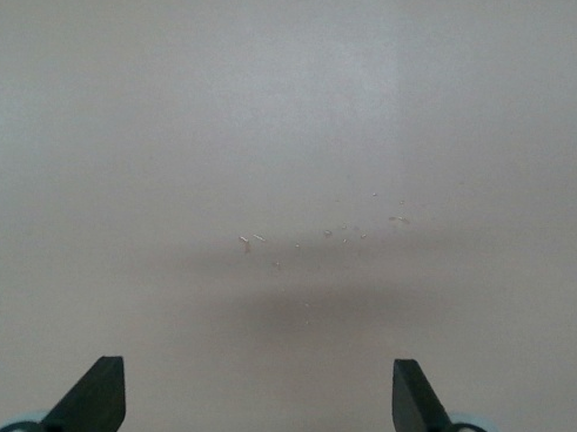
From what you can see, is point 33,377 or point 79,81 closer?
point 79,81

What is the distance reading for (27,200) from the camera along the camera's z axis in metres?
0.60

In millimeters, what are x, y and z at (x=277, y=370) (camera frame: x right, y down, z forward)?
(-14, 205, 613)

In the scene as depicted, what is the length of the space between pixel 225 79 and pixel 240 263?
23.4cm

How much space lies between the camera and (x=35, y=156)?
0.59 meters

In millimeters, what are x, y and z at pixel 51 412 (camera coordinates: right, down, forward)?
(-61, 51, 119)

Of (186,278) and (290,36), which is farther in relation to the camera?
(186,278)

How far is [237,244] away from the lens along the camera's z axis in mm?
590

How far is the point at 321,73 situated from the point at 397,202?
185 millimetres

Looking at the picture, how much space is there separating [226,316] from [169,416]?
166mm

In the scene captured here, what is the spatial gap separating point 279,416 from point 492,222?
0.38 m

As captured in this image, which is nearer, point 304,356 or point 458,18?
point 458,18

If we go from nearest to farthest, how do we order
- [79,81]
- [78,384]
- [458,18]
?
[78,384]
[458,18]
[79,81]

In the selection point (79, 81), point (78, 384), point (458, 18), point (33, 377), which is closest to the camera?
point (78, 384)

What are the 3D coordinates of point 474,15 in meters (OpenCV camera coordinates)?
(0.220, -0.238, 0.528)

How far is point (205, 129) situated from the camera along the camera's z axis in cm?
56.9

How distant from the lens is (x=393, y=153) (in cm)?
55.9

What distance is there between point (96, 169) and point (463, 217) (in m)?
0.47

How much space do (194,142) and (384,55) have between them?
25.8 centimetres

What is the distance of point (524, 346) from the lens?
0.59 meters

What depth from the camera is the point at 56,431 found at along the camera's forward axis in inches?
4.57

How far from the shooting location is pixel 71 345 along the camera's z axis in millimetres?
627

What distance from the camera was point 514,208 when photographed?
0.56m
